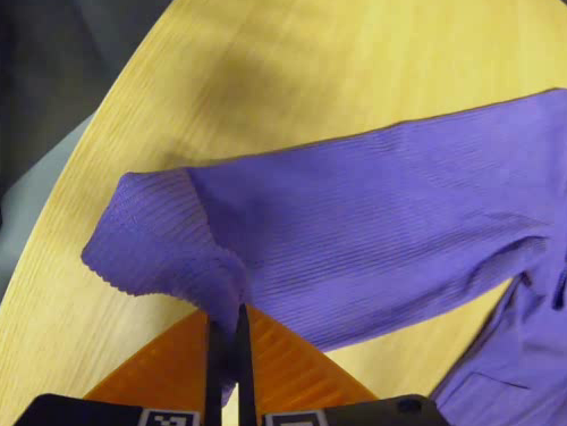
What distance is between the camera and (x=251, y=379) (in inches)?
3.76

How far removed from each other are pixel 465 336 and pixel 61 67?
0.92m

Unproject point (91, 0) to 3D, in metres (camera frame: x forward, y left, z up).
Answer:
(0.549, 0.385, 0.494)

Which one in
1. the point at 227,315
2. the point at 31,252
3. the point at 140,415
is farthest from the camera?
the point at 31,252

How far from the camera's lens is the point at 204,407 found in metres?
0.08

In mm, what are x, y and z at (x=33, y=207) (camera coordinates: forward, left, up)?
(830, 682, -2)

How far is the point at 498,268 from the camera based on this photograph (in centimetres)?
25.7

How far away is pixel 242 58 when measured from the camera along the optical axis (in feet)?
0.75

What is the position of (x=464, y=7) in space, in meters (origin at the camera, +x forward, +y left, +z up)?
(0.294, -0.206, 0.234)

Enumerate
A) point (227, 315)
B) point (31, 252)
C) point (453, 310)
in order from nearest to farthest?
point (227, 315), point (31, 252), point (453, 310)

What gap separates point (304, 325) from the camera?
22.2cm

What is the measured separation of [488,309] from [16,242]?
1063 millimetres

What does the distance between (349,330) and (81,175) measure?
8.16 inches

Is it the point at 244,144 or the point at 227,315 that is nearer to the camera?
the point at 227,315

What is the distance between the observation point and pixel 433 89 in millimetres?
266

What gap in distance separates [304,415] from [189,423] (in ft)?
0.09

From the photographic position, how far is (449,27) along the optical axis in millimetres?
280

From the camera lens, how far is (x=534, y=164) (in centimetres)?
28.8

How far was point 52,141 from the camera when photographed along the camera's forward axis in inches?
31.80

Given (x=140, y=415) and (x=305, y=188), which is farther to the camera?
(x=305, y=188)

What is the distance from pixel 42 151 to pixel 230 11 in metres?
0.83

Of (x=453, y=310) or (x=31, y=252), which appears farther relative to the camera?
(x=453, y=310)

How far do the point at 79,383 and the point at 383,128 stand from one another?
0.29m
